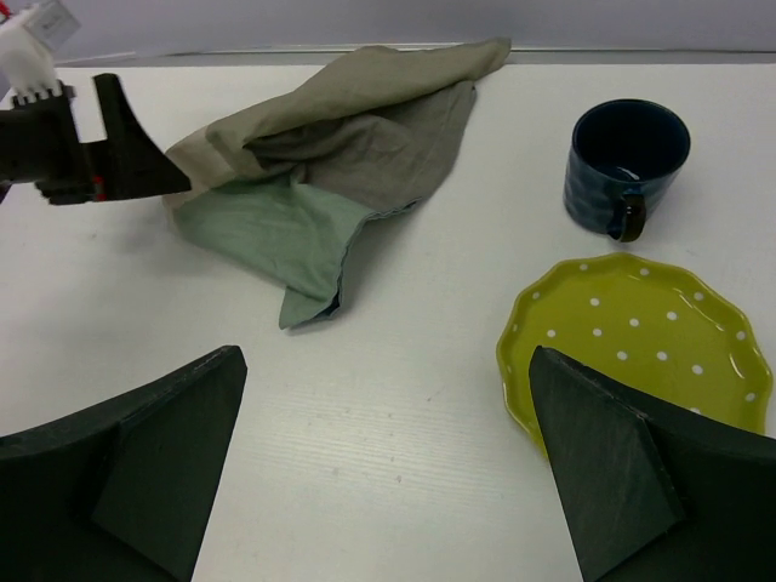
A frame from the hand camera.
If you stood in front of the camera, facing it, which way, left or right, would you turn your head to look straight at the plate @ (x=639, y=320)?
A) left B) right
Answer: A)
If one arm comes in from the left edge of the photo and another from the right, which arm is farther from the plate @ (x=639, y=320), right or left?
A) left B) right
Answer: A)
